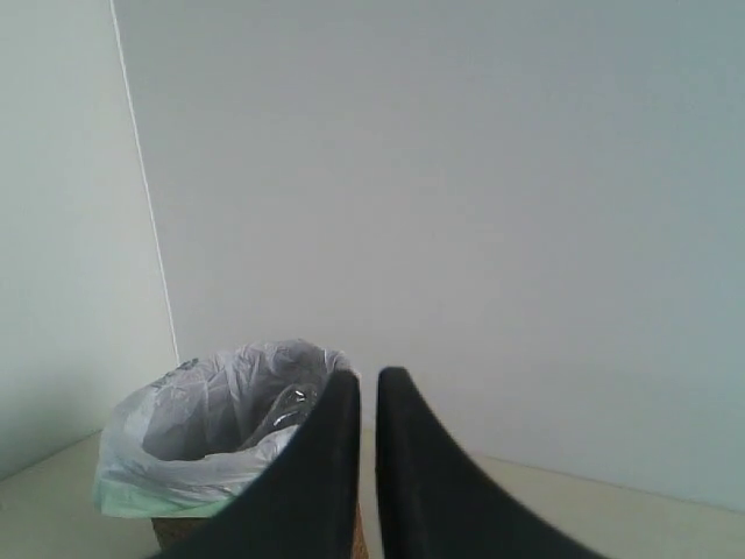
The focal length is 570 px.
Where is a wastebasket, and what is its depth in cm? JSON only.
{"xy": [176, 466], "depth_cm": 48.7}
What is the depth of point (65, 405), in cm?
107.8
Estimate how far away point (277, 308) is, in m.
1.047
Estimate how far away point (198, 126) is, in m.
1.034
